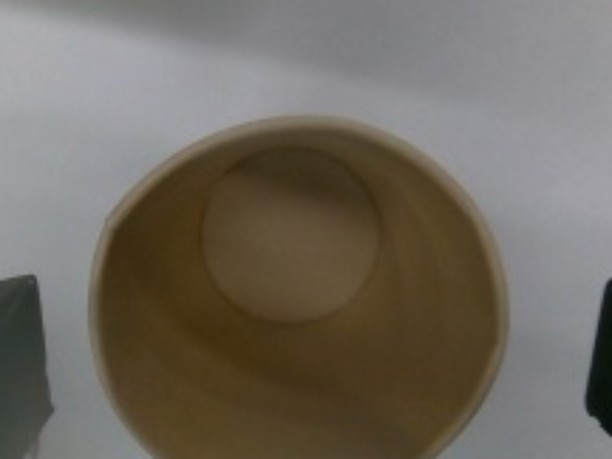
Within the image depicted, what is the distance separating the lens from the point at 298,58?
0.586 feet

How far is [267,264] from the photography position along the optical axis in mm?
186

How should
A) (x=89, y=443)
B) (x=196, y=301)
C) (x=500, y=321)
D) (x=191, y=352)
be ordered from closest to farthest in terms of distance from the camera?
1. (x=500, y=321)
2. (x=191, y=352)
3. (x=196, y=301)
4. (x=89, y=443)

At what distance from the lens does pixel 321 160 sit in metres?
0.181

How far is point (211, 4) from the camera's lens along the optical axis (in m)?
0.175

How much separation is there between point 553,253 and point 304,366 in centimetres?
8.6

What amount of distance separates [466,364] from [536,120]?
9.5cm

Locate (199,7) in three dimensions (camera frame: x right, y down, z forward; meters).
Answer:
(-0.030, -0.062, 0.175)

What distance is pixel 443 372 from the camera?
0.410ft

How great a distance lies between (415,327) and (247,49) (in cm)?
9.1

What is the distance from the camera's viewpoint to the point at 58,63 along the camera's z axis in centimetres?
17.6

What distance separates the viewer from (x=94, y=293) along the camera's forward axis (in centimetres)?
10.6

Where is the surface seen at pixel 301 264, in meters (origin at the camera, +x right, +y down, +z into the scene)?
(-0.002, 0.011, 0.187)

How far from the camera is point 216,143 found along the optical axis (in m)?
0.102

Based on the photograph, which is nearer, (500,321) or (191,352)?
(500,321)

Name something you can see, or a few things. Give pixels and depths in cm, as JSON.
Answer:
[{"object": "upright tan paper cup", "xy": [298, 310], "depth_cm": 18.9}]

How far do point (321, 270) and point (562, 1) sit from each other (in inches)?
3.96

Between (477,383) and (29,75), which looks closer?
(477,383)
